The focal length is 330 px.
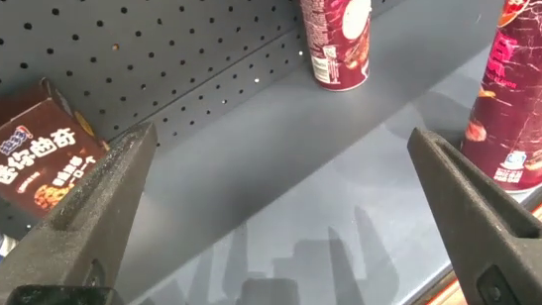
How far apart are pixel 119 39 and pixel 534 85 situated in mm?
334

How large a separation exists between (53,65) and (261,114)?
0.732 feet

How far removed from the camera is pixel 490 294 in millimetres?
82

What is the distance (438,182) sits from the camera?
0.357ft

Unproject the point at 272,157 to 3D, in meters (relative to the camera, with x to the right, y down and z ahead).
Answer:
(0.002, 0.006, 0.359)

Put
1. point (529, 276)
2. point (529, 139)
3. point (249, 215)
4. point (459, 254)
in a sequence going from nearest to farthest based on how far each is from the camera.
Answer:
1. point (529, 276)
2. point (459, 254)
3. point (529, 139)
4. point (249, 215)

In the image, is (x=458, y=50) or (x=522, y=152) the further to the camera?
(x=458, y=50)

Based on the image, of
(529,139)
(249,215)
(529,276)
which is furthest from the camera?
(249,215)

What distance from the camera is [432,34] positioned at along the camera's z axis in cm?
43.7

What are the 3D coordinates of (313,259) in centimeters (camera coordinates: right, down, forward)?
(3.6, 9.2, 28.0)

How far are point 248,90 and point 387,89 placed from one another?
0.557 feet

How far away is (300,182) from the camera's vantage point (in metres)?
0.331

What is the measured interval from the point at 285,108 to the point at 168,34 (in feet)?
0.519

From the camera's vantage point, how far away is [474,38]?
416mm

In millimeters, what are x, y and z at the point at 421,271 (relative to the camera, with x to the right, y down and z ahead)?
(117, 93, 258)

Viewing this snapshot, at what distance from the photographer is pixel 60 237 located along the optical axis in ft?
0.236

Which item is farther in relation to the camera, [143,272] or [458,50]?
[458,50]

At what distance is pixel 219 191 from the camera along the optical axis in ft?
1.133

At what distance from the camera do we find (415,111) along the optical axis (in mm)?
359

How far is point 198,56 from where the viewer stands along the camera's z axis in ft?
1.194

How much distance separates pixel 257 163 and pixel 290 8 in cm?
19.2

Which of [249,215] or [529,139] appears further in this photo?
[249,215]

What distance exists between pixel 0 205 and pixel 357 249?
0.344 meters
